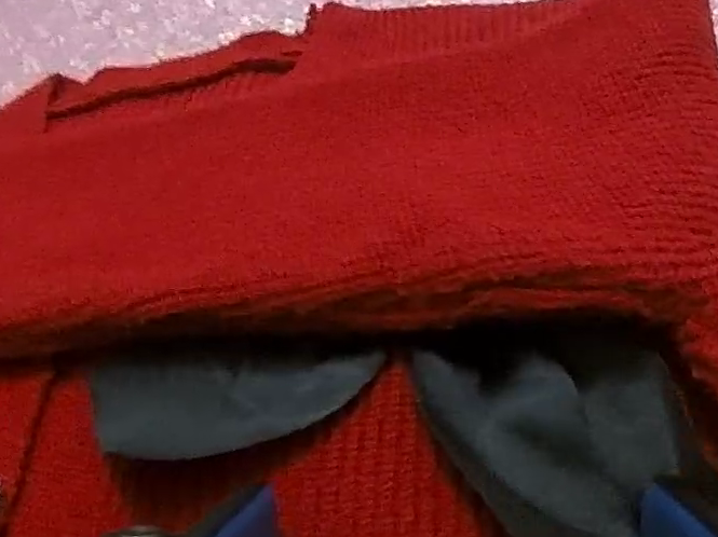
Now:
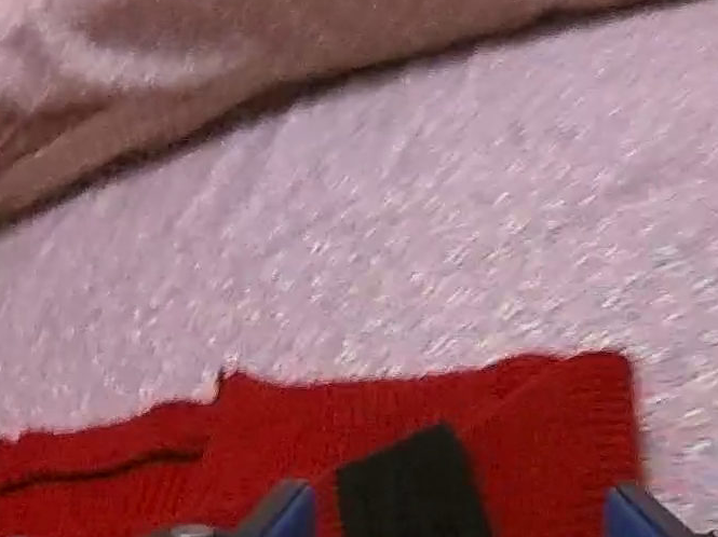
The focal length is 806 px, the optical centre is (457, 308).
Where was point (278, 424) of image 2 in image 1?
[374, 34]
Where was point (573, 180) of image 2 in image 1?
out of view
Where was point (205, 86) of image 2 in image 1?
out of view
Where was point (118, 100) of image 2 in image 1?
out of view
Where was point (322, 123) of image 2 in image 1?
out of view
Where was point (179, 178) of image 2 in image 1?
out of view
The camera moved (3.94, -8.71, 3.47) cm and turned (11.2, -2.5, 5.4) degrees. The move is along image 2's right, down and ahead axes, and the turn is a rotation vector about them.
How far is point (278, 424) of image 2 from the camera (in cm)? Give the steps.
Match in image 1: (374, 34)
Lens distortion: too large to triangulate
Estimated depth ≈ 28.8 cm
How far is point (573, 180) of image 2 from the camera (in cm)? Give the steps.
Match in image 1: out of view, so can't triangulate
Estimated depth ≈ 40.2 cm
